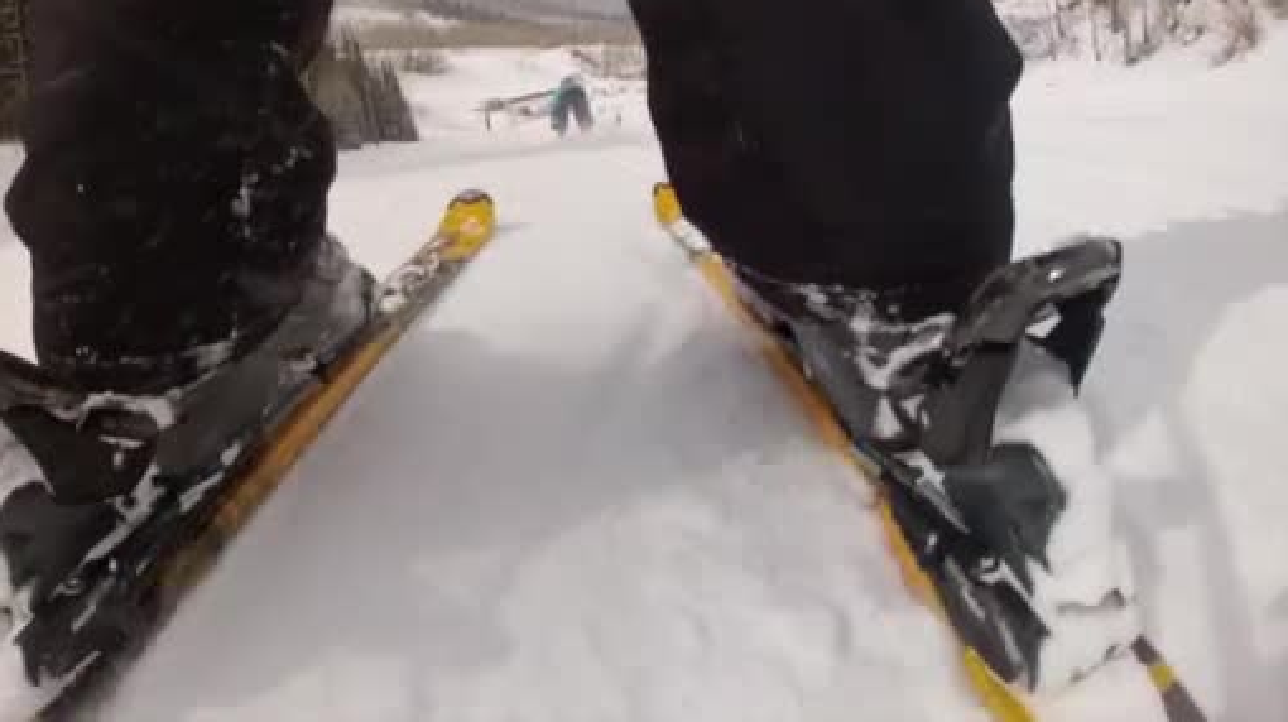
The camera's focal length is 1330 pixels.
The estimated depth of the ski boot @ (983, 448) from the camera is 61.7 cm.
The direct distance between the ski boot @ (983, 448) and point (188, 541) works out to 38.9 cm.
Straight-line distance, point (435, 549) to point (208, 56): 26.9 cm.
